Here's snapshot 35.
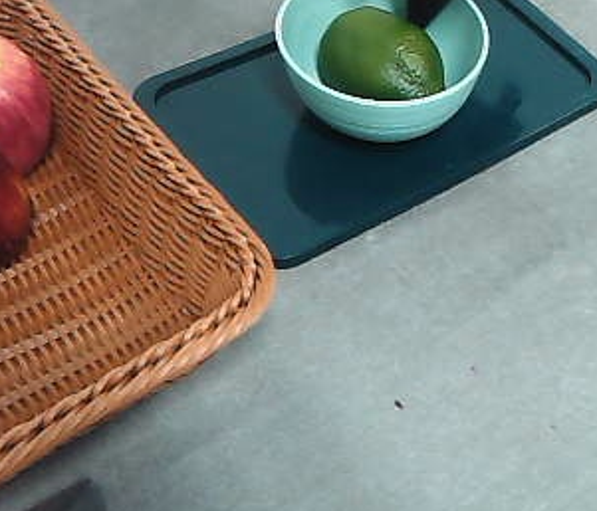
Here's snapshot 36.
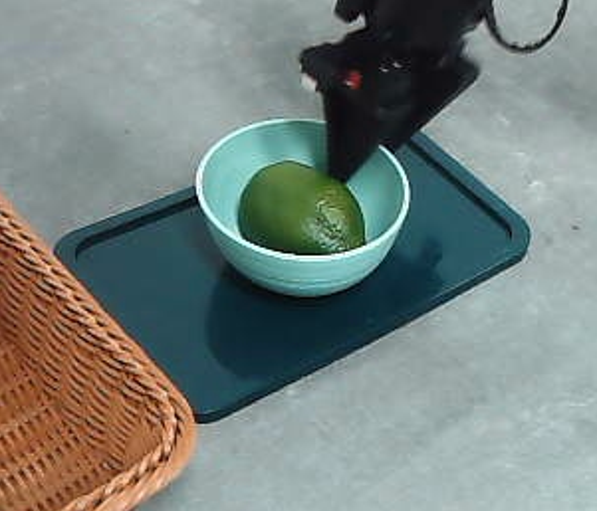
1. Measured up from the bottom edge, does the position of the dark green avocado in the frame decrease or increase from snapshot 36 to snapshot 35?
increase
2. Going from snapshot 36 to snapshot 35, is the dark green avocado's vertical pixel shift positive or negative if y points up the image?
positive
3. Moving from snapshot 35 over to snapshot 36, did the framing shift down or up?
up
